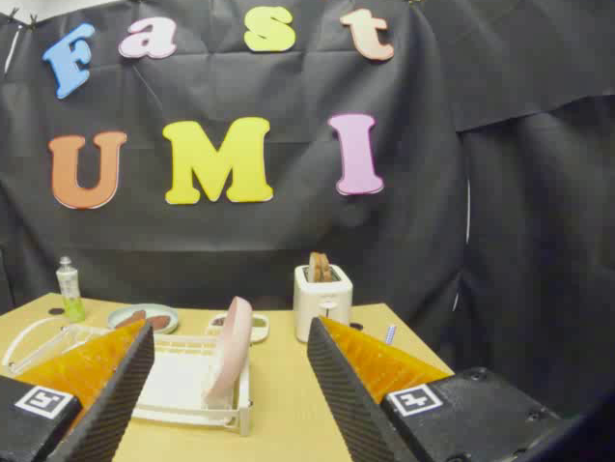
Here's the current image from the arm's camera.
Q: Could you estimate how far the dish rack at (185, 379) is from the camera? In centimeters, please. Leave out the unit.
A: 47.2
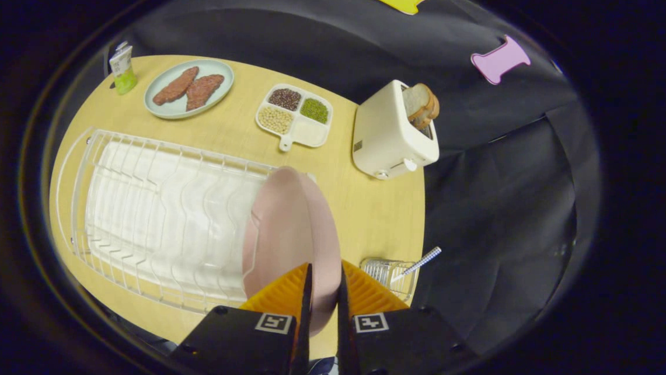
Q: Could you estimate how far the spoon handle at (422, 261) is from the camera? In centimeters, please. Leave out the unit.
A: 27.4
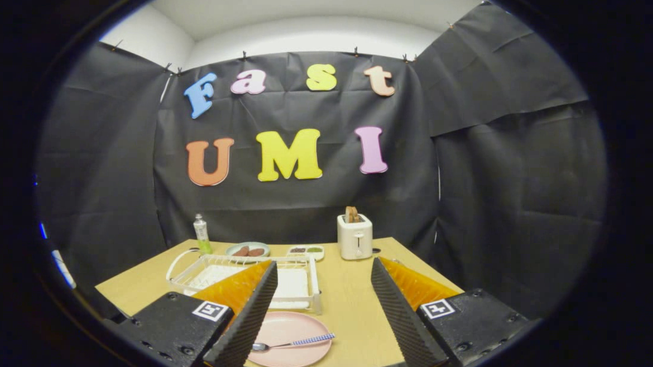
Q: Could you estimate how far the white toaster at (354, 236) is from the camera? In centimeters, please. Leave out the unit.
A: 68.7
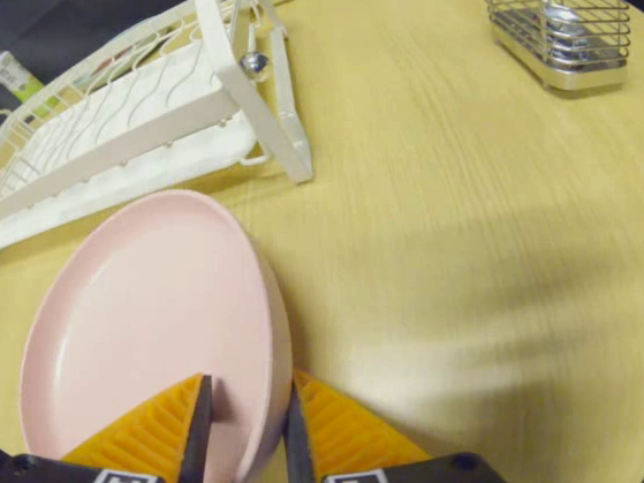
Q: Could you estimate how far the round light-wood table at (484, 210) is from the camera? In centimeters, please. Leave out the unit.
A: 16.8
